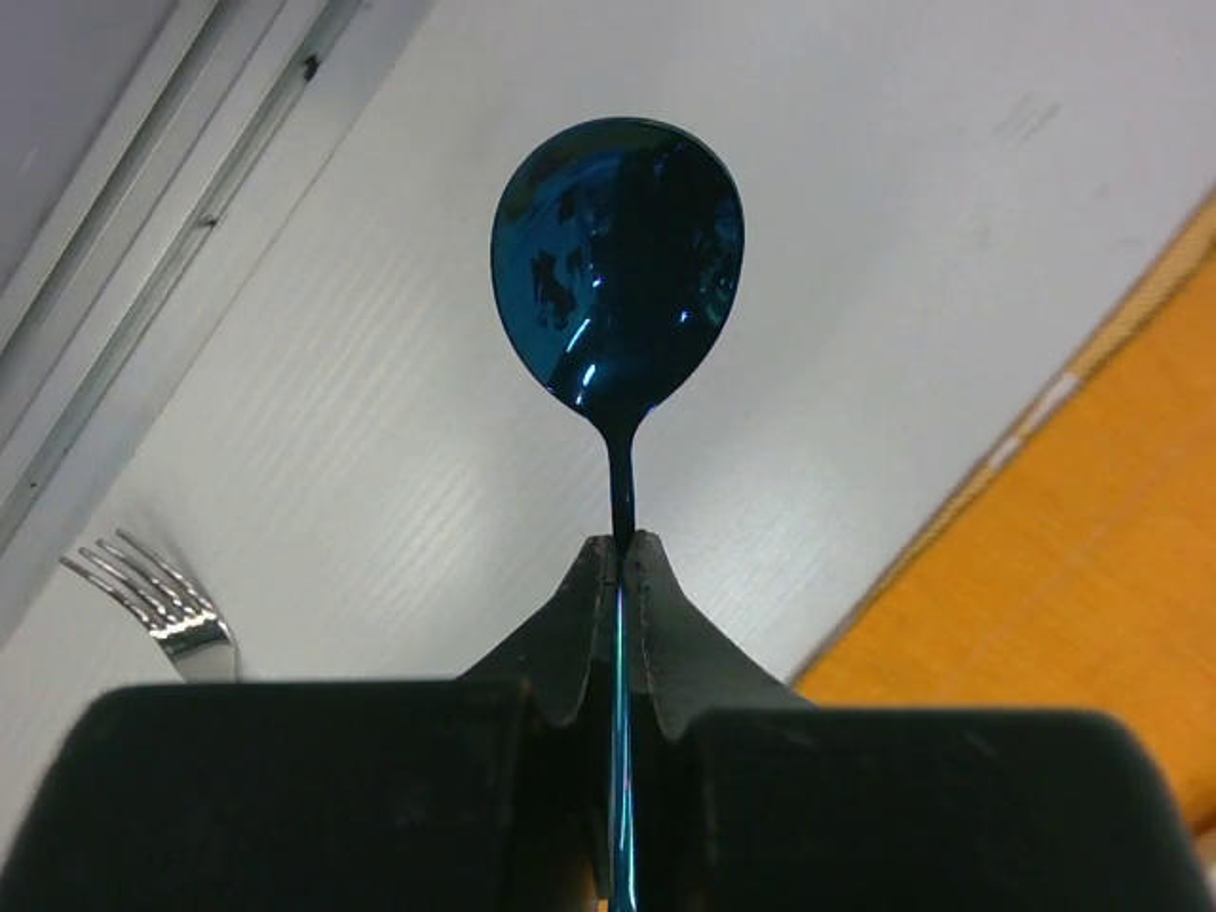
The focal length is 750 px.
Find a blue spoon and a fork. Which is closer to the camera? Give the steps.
Blue spoon: at (618, 219), depth ≈ 12.8 cm
Fork: at (133, 574), depth ≈ 25.2 cm
Comparison: 12.8 < 25.2
Closer: blue spoon
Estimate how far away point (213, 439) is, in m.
0.244
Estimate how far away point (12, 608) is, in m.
0.255
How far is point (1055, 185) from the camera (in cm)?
24.4
